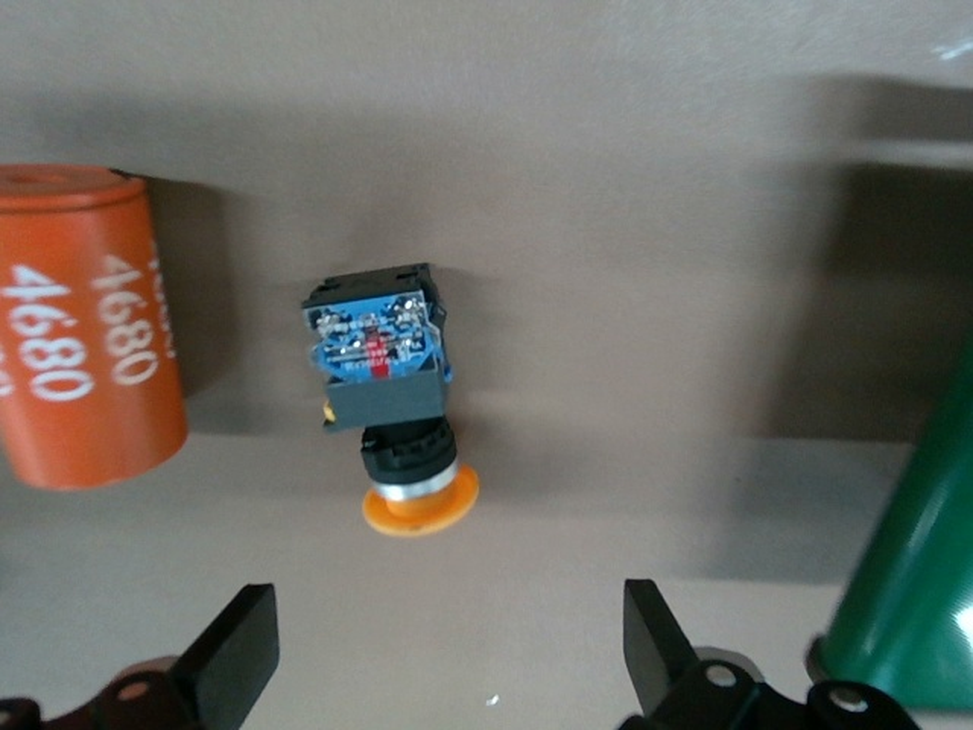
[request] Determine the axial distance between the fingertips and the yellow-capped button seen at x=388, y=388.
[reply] 0.6 centimeters
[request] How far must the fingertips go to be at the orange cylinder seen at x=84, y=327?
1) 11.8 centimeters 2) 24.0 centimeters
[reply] 1
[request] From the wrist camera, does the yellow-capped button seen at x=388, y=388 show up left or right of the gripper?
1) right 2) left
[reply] 2
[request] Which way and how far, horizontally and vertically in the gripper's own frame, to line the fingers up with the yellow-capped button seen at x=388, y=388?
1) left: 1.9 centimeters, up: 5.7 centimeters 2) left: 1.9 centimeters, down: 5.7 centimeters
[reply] 1
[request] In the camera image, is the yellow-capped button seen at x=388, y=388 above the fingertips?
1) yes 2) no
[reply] 1
